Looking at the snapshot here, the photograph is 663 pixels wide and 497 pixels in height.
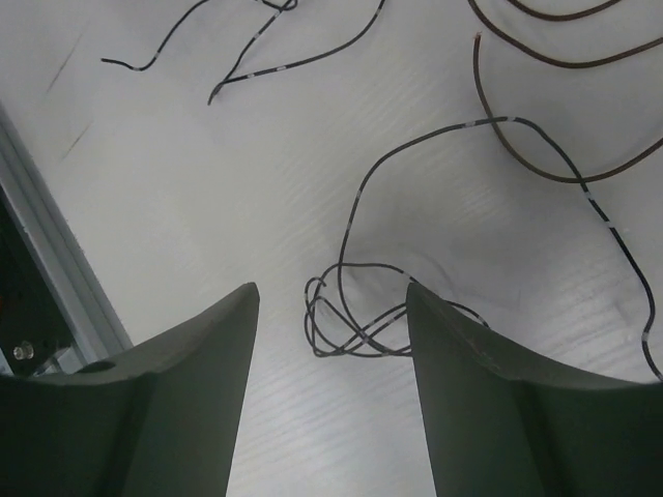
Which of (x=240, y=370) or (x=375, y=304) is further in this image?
(x=375, y=304)

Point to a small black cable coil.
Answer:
(353,329)

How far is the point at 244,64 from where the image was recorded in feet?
0.64

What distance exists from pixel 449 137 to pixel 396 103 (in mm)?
26

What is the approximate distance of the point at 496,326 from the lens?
0.16m

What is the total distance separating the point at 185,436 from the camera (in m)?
0.08

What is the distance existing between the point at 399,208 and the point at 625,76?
8.9cm

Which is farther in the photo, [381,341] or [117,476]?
[381,341]

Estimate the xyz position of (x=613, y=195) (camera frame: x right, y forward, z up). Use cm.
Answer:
(9.8, 14.0, 2.0)

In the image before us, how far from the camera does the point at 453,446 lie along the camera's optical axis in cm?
9.6

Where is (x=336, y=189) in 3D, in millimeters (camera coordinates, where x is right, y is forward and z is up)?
(2, 183, 29)

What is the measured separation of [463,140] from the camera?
158 millimetres

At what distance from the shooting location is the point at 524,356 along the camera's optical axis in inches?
3.30

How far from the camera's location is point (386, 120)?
0.17 meters

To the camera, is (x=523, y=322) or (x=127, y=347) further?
(x=127, y=347)

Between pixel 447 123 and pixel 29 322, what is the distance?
30.4 centimetres

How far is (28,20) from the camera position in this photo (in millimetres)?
257

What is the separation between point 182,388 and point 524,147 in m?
0.14
